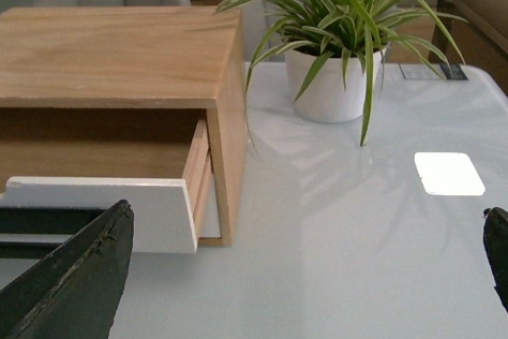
the drawer @ (71, 205) forward separation from the gripper tips along the approach axis:
18.0 cm
L/R of the drawer @ (71, 205) w.r.t. gripper:
left
